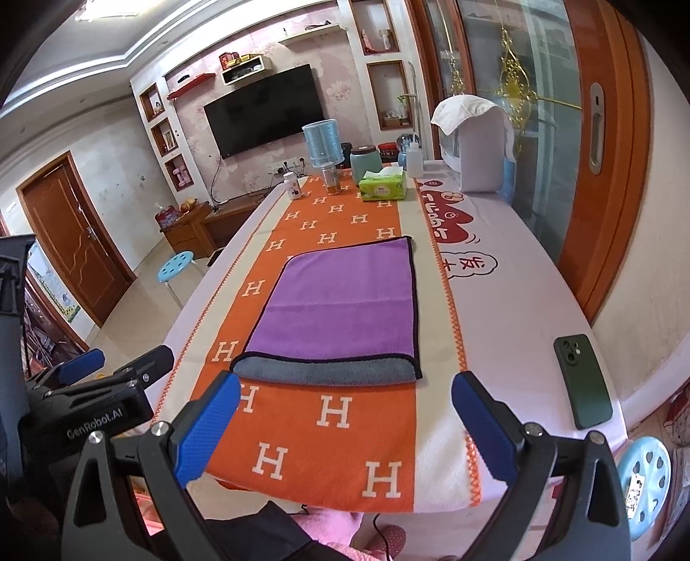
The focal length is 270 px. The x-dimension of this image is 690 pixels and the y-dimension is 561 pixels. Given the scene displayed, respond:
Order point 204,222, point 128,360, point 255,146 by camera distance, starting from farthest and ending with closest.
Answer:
1. point 204,222
2. point 255,146
3. point 128,360

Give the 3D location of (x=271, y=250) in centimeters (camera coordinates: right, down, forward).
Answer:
(-20.2, -12.3, 68.3)

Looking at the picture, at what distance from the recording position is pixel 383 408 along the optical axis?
32.0 cm

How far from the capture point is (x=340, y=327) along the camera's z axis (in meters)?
0.433

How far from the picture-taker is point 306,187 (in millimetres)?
1017

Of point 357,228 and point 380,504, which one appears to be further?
point 357,228

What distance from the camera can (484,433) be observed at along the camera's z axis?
0.078m

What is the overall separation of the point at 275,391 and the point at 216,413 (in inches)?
11.82

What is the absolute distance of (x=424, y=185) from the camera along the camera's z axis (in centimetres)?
80.2

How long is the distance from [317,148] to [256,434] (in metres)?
0.971

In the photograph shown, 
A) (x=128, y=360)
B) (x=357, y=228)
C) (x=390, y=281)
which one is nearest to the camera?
(x=390, y=281)

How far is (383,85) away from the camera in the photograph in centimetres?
167.3

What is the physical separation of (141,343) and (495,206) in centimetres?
254.1

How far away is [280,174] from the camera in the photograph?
234.5 cm

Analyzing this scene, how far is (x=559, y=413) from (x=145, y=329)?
104.39 inches

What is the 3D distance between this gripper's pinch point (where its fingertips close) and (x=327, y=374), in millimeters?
245

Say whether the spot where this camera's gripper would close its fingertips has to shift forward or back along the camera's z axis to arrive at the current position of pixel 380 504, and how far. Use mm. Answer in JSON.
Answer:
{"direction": "forward", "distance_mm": 98}

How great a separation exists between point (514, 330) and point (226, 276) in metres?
0.656

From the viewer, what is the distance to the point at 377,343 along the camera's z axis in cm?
39.2

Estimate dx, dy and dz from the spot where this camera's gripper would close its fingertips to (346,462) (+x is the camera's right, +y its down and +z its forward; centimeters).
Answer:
(-0.1, 16.5, 14.6)

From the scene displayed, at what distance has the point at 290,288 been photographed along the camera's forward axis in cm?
53.7

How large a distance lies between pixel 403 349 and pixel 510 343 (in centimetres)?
16.9

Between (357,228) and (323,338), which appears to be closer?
(323,338)

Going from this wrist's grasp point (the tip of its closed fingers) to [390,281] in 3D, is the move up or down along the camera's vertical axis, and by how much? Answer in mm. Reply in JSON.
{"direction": "up", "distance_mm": 65}

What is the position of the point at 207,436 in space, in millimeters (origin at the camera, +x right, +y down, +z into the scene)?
(-53, 53, 80)

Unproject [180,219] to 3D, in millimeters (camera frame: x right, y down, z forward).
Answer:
(-1683, -786, 2224)

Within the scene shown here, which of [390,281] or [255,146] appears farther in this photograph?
[255,146]
